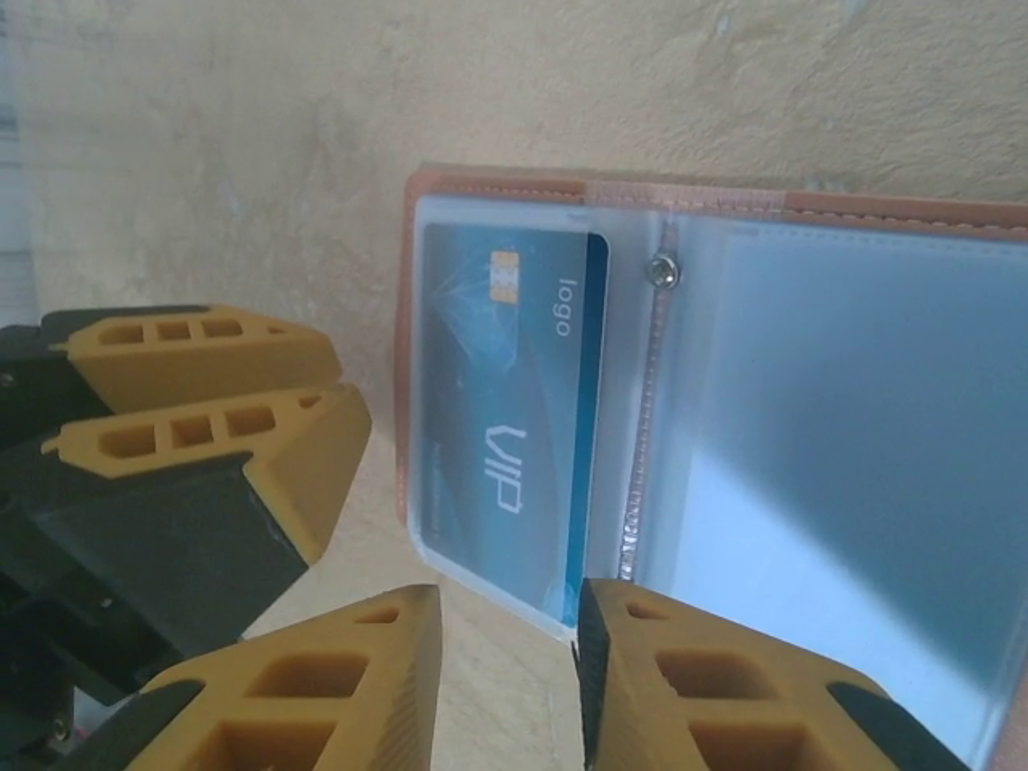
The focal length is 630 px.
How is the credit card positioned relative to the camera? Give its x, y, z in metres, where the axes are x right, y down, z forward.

(0.000, -0.018, 0.137)

